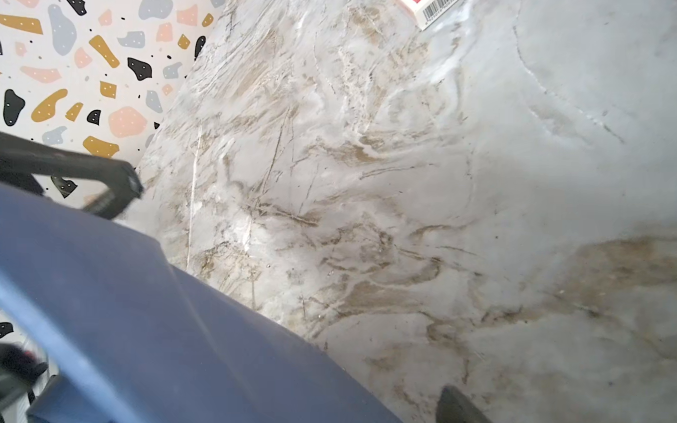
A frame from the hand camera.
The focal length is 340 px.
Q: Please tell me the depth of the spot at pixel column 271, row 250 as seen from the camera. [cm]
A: around 27.8 cm
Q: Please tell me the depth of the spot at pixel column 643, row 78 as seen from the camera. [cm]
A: around 18.0 cm
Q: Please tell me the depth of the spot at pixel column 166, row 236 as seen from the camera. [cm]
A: around 38.9 cm
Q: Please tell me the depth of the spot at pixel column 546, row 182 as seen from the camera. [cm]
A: around 18.5 cm
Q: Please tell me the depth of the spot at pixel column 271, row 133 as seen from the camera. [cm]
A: around 34.3 cm
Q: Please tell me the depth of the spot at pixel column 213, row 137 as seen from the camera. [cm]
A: around 41.3 cm
